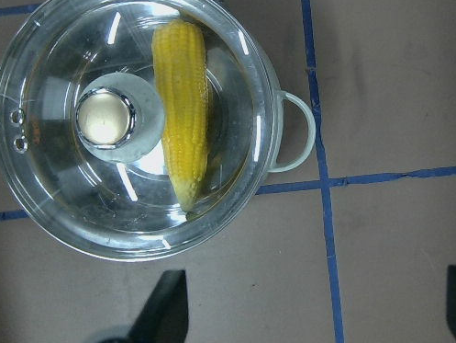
* **Vertical direction from the tool axis to the corn in wrist view:** up
* **forward reach from the fingertips to the corn (centimetres):** 24
* **fingertips to the lid at (100, 195) along approach axis (centimetres):** 25
* **the corn left/right of gripper:** left
